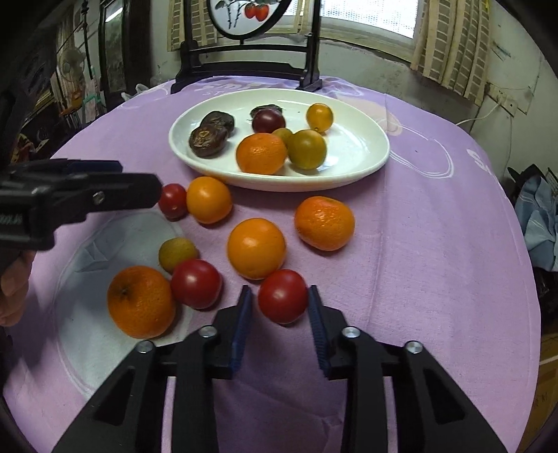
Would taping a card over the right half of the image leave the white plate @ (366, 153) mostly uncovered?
no
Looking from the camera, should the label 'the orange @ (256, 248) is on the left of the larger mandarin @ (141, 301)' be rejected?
yes
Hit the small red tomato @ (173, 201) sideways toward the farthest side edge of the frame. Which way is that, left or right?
right
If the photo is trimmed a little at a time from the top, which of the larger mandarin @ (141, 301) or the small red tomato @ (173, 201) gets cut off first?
the small red tomato
